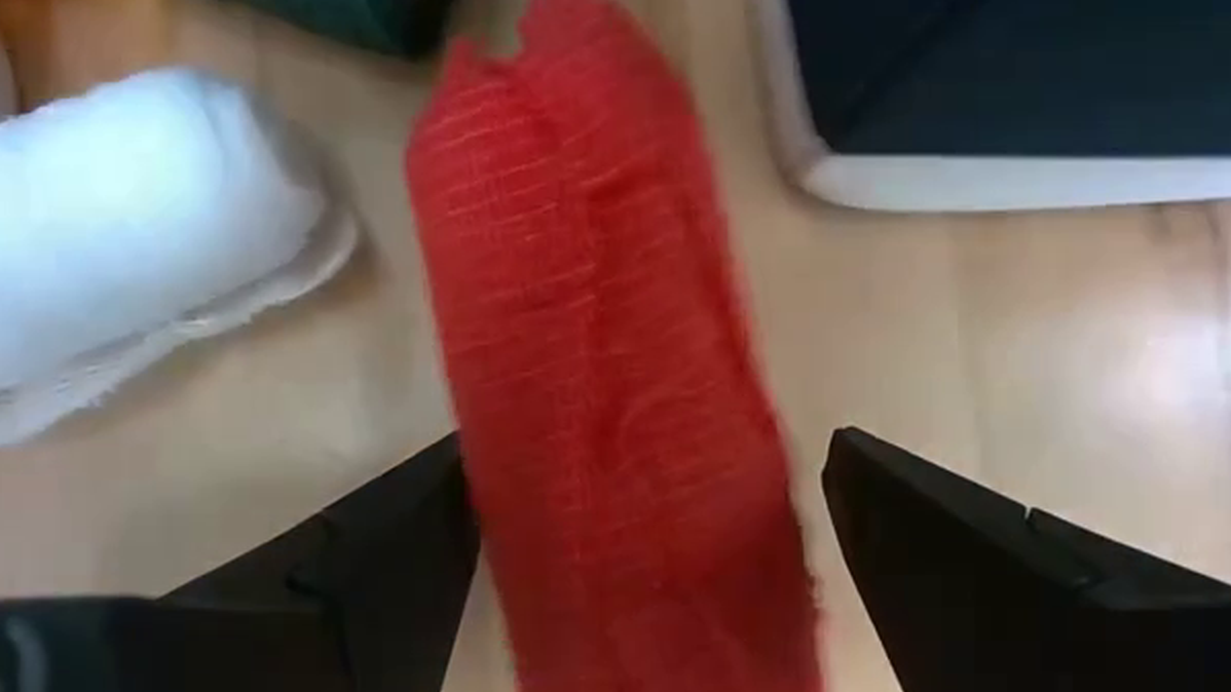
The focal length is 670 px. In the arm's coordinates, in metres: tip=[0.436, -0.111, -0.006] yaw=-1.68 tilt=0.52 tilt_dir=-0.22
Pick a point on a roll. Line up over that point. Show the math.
Roll: pixel (613, 374)
Where the gripper would land: (675, 467)
Offset right in the image ≈ -0.012 m
Offset up in the image ≈ 0.014 m
Image right, in the arm's axes = (cos(yaw), sin(yaw)) = (cos(-1.68), sin(-1.68)) = (-0.109, -0.994)
Image up, in the arm's axes = (-sin(yaw), cos(yaw)) = (0.994, -0.109)
Move = offset right × image right + offset up × image up = -0.012 × (-0.109, -0.994) + 0.014 × (0.994, -0.109) = (0.015, 0.010) m
Goal = tip + move = (0.436, -0.111) + (0.015, 0.010) = (0.451, -0.101) m
Distance to move = √(0.015² + 0.010²) = 0.018 m
Lined up to begin with (within 0.02 m)? 0.018 < 0.02, so yes
